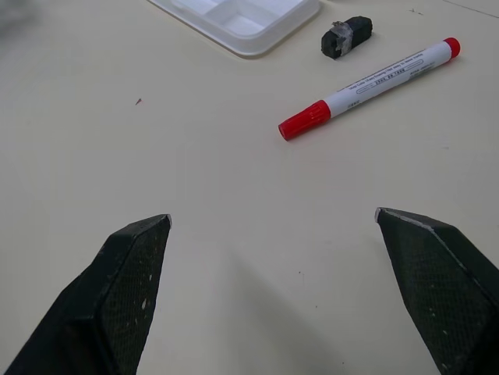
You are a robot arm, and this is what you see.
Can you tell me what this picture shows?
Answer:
A pale tabletop holds a marker, a small dark block with a greyish patch and part of a white tray, with two dark gripper fingers in the foreground.
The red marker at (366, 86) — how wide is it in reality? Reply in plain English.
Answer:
Edge to edge, the red marker at (366, 86) spans 0.015 m.
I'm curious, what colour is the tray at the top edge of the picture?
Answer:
The tray is white.
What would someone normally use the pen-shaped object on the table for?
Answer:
It's a marker, normally used for writing or drawing.
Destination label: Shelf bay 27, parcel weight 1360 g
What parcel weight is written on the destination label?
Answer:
1360 g
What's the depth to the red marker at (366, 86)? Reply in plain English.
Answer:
The camera is separated from the red marker at (366, 86) by 0.201 m.
